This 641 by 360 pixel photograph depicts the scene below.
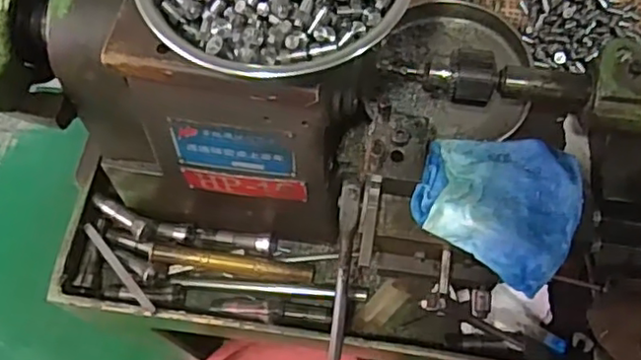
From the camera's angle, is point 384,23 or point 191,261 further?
point 191,261

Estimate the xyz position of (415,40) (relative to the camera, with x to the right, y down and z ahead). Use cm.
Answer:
(8.5, -12.4, 56.9)

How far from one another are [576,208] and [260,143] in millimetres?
242

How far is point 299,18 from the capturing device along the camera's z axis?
1.199 feet

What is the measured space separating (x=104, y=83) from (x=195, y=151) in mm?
90

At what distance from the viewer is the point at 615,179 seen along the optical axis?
0.522 m

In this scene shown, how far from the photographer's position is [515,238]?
0.431 metres

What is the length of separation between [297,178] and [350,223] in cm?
5.9

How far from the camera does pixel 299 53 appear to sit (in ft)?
1.198

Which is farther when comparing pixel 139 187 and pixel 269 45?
pixel 139 187

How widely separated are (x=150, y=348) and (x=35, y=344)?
22.9 centimetres

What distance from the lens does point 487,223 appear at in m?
0.428

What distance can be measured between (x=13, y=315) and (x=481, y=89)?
120.9 centimetres

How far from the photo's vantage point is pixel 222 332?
37.43 inches

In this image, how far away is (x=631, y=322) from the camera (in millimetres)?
552

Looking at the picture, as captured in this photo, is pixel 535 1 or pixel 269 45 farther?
pixel 535 1

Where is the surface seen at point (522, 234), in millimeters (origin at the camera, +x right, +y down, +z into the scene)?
(138, 37, 433)

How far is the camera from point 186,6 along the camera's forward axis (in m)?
0.381

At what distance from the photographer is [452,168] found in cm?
45.6

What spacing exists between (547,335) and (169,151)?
39.6 cm

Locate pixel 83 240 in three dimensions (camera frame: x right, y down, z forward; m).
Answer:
(-0.241, 0.061, 0.665)

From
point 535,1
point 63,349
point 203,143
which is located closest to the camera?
point 203,143

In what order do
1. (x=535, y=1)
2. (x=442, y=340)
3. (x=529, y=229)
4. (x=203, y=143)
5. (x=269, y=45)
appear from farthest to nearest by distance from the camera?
1. (x=535, y=1)
2. (x=442, y=340)
3. (x=203, y=143)
4. (x=529, y=229)
5. (x=269, y=45)
